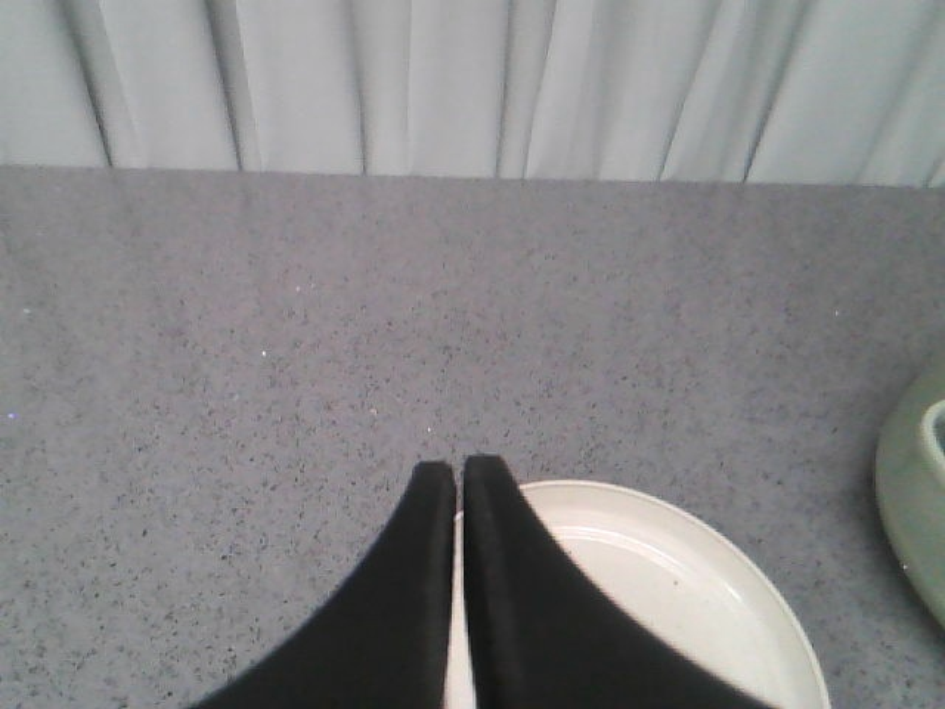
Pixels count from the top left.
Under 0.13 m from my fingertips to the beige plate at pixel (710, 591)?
no
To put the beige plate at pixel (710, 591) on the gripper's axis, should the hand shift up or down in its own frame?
down
